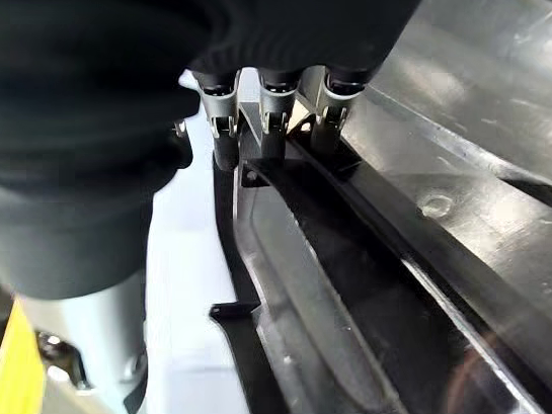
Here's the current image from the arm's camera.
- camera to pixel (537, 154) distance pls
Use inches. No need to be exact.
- 6 in
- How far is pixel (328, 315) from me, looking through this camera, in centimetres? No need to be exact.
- 15 cm
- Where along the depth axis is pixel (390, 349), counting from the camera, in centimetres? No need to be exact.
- 8 cm
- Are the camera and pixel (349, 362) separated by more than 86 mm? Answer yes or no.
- yes
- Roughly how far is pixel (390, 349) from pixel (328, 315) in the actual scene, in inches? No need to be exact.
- 3 in
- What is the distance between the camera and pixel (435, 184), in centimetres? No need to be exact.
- 17 cm
